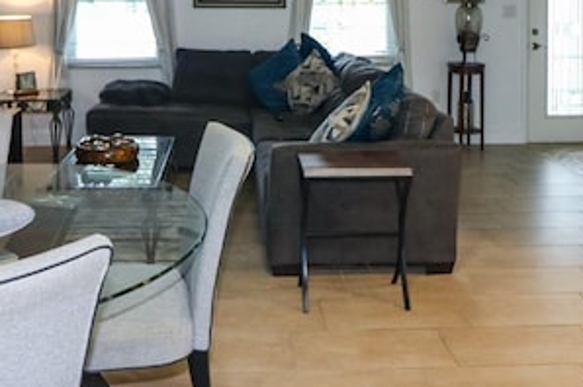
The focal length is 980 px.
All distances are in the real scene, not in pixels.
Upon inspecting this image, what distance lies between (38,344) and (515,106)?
7.84 m

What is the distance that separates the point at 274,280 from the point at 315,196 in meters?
0.46

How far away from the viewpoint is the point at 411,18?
886 cm

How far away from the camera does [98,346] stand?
262 centimetres

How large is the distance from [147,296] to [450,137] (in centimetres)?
247

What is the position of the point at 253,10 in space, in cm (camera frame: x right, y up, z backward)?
(-34, 165, -875)

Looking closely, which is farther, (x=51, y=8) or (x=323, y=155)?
(x=51, y=8)

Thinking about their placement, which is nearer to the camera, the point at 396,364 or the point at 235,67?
the point at 396,364

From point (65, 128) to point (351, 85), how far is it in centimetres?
309

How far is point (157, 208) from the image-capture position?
3.16 m

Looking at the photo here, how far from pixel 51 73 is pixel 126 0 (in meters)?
0.92

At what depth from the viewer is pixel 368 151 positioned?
467 cm

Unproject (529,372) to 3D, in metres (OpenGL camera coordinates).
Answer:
(0.88, -0.66, -3.62)

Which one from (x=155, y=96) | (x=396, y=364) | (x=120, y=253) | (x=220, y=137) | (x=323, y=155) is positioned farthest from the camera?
(x=155, y=96)

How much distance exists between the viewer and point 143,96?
26.1 feet

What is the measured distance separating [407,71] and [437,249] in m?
4.27

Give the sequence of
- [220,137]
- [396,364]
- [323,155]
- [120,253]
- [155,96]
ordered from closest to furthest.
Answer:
[120,253] < [220,137] < [396,364] < [323,155] < [155,96]

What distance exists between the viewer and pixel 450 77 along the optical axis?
350 inches

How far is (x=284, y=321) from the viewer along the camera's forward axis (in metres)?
4.21

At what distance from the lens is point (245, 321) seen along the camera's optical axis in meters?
4.21

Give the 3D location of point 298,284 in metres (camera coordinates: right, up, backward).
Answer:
(0.03, -0.44, -4.78)

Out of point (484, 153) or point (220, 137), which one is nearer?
point (220, 137)

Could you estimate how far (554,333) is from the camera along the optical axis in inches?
159
